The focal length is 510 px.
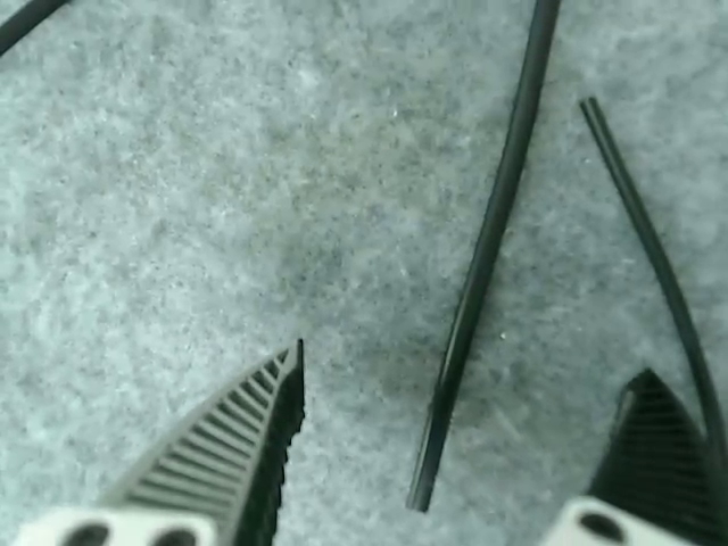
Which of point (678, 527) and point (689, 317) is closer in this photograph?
point (678, 527)

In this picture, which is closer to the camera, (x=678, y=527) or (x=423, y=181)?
(x=678, y=527)

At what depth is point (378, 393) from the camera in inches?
5.13

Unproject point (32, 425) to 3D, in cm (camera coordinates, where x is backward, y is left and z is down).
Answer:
(-14.7, 9.4, 4.4)

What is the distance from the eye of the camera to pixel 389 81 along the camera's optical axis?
126 mm

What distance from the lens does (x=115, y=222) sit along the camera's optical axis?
140mm

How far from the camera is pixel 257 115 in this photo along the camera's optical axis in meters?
0.132

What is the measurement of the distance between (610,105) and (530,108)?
1.8 cm

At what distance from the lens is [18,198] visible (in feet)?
0.475

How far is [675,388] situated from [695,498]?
0.157 ft

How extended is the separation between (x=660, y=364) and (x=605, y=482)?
5.1 centimetres

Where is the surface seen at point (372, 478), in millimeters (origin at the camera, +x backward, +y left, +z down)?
(-132, -3, 52)

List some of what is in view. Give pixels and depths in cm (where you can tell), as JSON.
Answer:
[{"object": "black cord", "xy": [484, 262]}, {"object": "counter", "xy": [171, 171], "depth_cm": 13.7}]

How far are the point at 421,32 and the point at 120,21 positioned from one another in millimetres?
81

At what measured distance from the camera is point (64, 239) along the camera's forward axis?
14.3cm

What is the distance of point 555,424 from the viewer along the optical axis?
12.4cm

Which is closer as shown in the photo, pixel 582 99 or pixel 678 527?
pixel 678 527

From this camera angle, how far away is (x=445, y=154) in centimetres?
12.5
